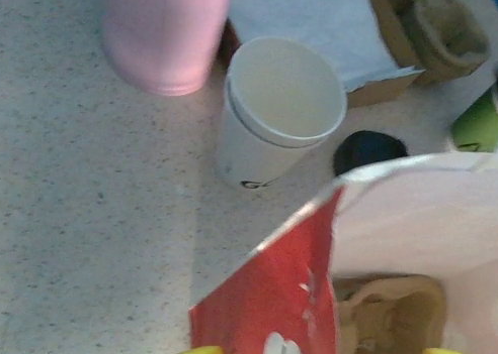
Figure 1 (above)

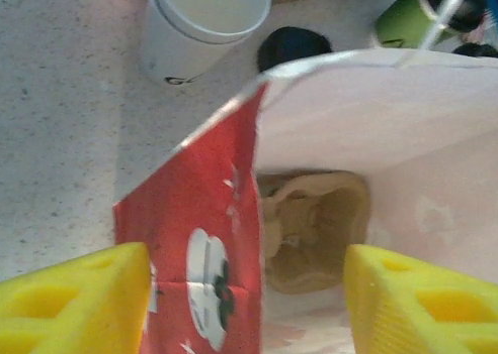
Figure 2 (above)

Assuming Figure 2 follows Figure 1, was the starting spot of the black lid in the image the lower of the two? Yes.
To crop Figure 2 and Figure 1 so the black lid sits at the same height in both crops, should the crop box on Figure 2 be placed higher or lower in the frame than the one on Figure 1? Higher.
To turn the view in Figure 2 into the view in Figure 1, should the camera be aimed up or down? Up.
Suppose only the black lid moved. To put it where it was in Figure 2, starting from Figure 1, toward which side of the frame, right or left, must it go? Left.
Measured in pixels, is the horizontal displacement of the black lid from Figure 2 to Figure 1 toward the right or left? Right.
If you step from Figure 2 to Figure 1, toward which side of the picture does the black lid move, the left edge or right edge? Right edge.
